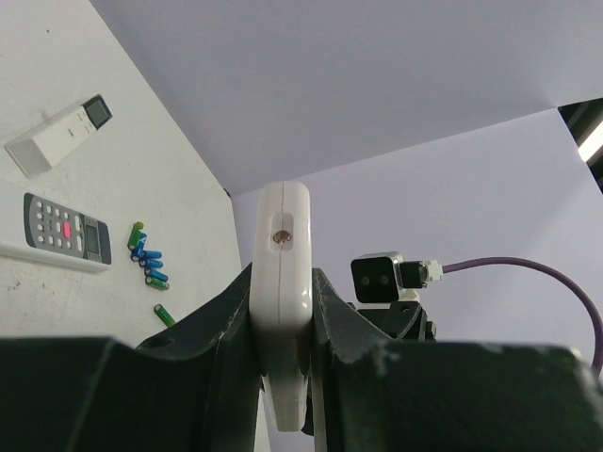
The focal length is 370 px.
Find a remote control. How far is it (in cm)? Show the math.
Pixel: (57, 232)
Edges: (48, 263), (59, 203)
Span in the image = sqrt((59 - 48)**2 + (263 - 203)**2) = 61 px
Real span ~ 5.2 cm
Distance from the camera = focal length * real span / span in the image = 370 * 5.2 / 61 = 31.5 cm
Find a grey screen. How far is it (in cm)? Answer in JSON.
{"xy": [97, 111], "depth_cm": 39.8}
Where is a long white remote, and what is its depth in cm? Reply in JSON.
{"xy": [283, 235], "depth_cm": 10.6}
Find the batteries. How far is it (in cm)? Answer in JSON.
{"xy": [147, 265], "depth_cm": 45.5}
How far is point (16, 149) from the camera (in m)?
0.29
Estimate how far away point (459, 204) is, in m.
0.93
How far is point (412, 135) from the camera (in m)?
0.96
